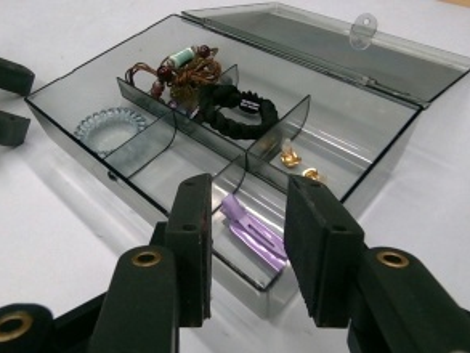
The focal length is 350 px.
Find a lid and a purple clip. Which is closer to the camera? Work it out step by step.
Lid: pixel (406, 69), depth ≈ 25.5 cm
Purple clip: pixel (251, 230), depth ≈ 18.1 cm
Compare the depths: 18.1 < 25.5
Closer: purple clip
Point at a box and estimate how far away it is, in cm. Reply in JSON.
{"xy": [350, 81], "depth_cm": 18.7}
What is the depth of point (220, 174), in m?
0.200
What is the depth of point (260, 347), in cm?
14.9
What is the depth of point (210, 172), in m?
0.212
